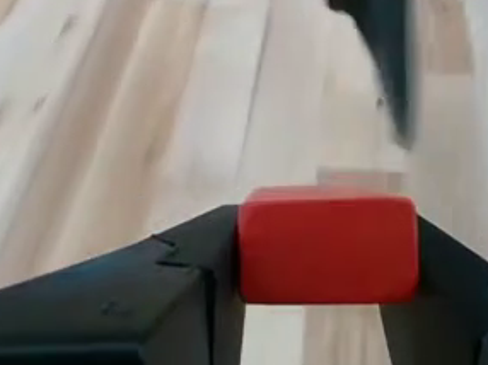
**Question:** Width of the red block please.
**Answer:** That'd be about 1.7cm.

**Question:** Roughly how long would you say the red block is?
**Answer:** Roughly 2.6cm at its longest.

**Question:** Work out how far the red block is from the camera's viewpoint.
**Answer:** It's 8.1cm away.

